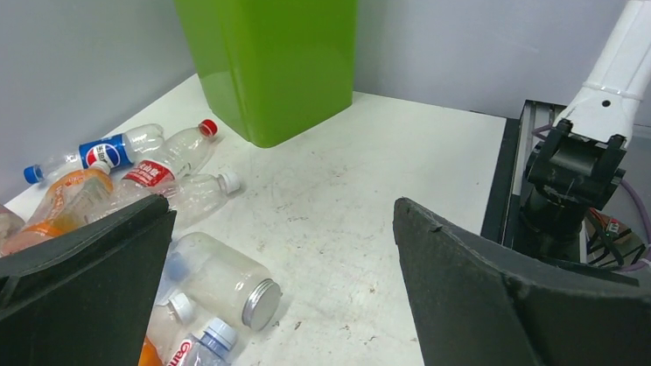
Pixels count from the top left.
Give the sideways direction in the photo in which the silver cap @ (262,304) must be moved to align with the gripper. right
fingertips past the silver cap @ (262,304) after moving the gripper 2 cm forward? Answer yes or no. no
